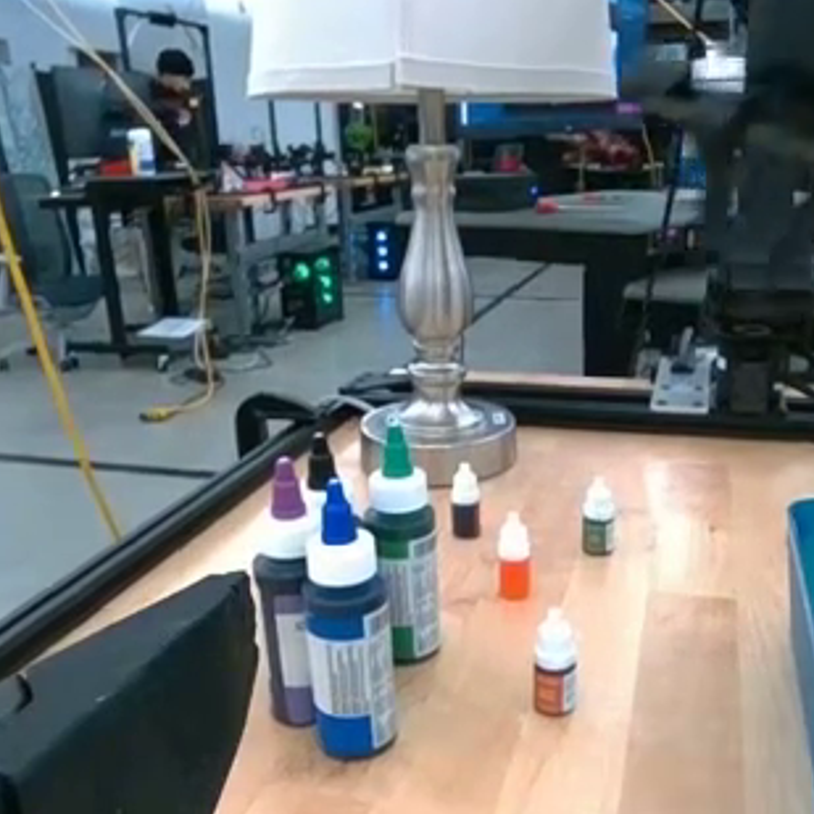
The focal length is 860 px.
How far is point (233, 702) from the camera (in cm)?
9.7
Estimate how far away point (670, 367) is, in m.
0.840
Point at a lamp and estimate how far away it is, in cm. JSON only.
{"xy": [383, 30], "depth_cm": 47.0}
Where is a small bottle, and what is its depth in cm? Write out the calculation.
Pixel: (554, 651)
Opposite edges: (554, 609), (554, 715)
Apparent size = 715 - 609 = 106 px
Real size ~ 4.7 cm
Distance from the camera = focal length * real size / apparent size = 860 * 4.7 / 106 = 38.1 cm
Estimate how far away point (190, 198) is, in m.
3.664
